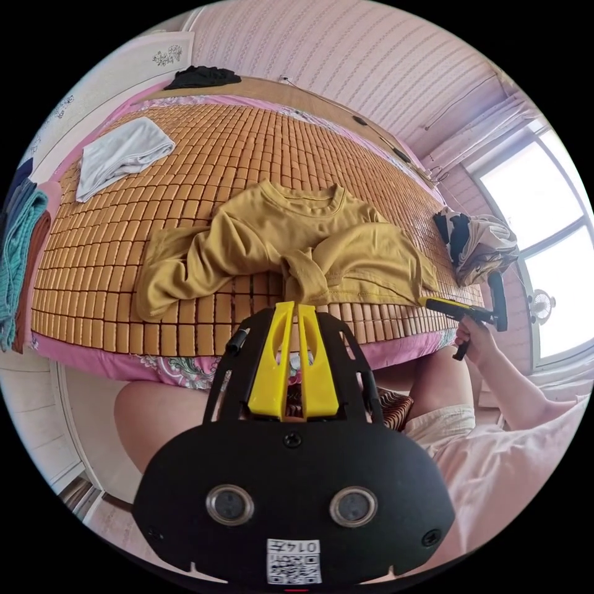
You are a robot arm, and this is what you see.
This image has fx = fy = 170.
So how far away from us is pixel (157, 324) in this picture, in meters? ~0.209 m
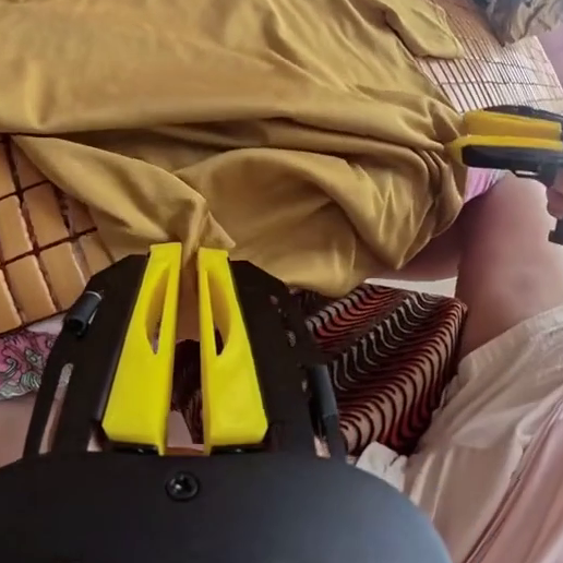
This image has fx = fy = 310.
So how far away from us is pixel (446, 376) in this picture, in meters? ~0.360 m
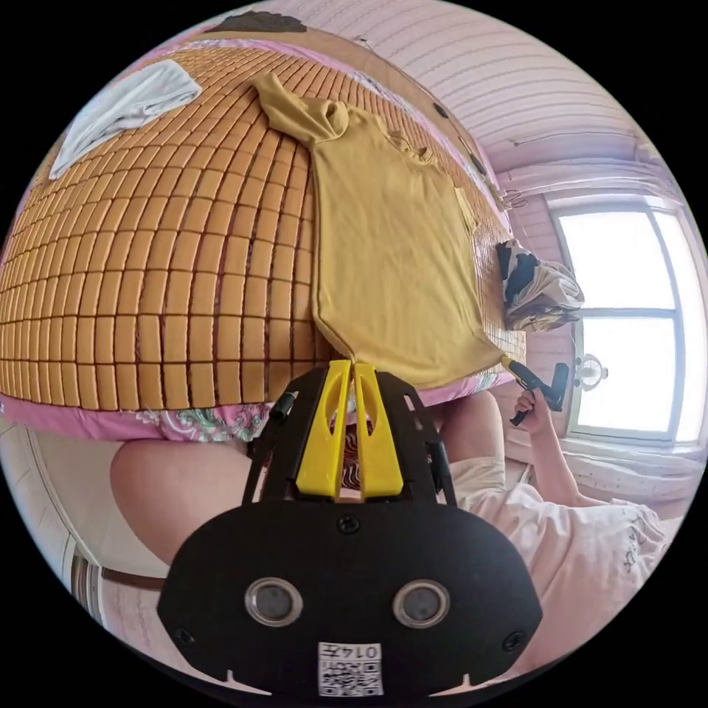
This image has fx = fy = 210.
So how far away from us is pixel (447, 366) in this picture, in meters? ~0.431 m
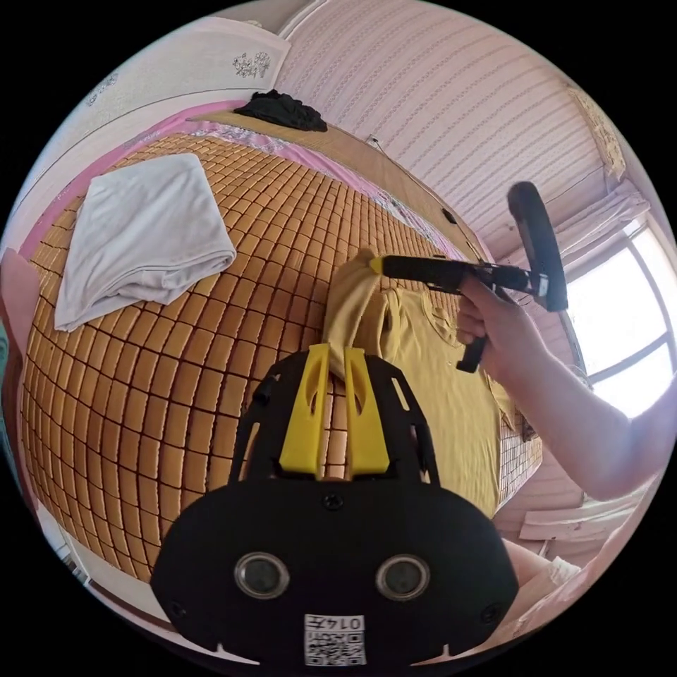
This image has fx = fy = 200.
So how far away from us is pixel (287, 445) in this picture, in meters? ~0.066 m
